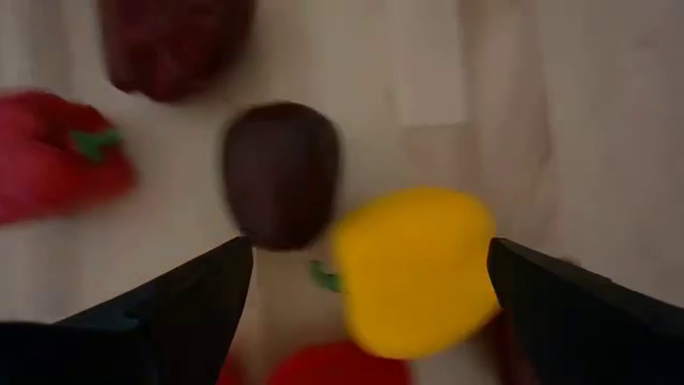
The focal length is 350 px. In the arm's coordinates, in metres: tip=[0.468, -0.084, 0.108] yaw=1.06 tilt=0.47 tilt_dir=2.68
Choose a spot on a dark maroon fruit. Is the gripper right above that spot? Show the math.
Dark maroon fruit: at (280, 170)
Going straight down, the gripper lands at: (370, 251)
Gap right in the picture ≈ -0.043 m
Gap up in the picture ≈ 0.039 m
Picture right, in the arm's axes = (cos(yaw), sin(yaw)) = (cos(1.06), sin(1.06)) = (0.489, 0.872)
Picture up, in the arm's axes = (-sin(yaw), cos(yaw)) = (-0.872, 0.489)
Move = gap right × picture right + gap up × picture up = -0.043 × (0.489, 0.872) + 0.039 × (-0.872, 0.489) = (-0.055, -0.018) m
Target = tip + move = (0.468, -0.084) + (-0.055, -0.018) = (0.413, -0.102) m
Length of the move = √((-0.055)² + (-0.018)²) = 0.058 m
Lined up (within 0.02 m)? 0.058 ≥ 0.02, so no
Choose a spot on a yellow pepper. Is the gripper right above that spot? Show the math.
Yellow pepper: at (412, 272)
Going straight down, the gripper lands at: (370, 251)
Gap right in the picture ≈ 0.019 m
Gap up in the picture ≈ -0.009 m
Picture right, in the arm's axes = (cos(yaw), sin(yaw)) = (cos(1.06), sin(1.06)) = (0.489, 0.872)
Picture up, in the arm's axes = (-sin(yaw), cos(yaw)) = (-0.872, 0.489)
Move = gap right × picture right + gap up × picture up = 0.019 × (0.489, 0.872) + (-0.009) × (-0.872, 0.489) = (0.017, 0.012) m
Target = tip + move = (0.468, -0.084) + (0.017, 0.012) = (0.485, -0.072) m
Length of the move = √(0.017² + 0.012²) = 0.021 m
Lined up (within 0.02 m)? 0.021 ≥ 0.02, so no
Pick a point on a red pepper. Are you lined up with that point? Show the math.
Red pepper: at (59, 155)
Going straight down, the gripper lands at: (370, 251)
Gap right in the picture ≈ -0.157 m
Gap up in the picture ≈ 0.049 m
Picture right, in the arm's axes = (cos(yaw), sin(yaw)) = (cos(1.06), sin(1.06)) = (0.489, 0.872)
Picture up, in the arm's axes = (-sin(yaw), cos(yaw)) = (-0.872, 0.489)
Move = gap right × picture right + gap up × picture up = -0.157 × (0.489, 0.872) + 0.049 × (-0.872, 0.489) = (-0.120, -0.113) m
Target = tip + move = (0.468, -0.084) + (-0.120, -0.113) = (0.348, -0.197) m
Length of the move = √((-0.120)² + (-0.113)²) = 0.165 m
Lined up (within 0.02 m)? 0.165 ≥ 0.02, so no
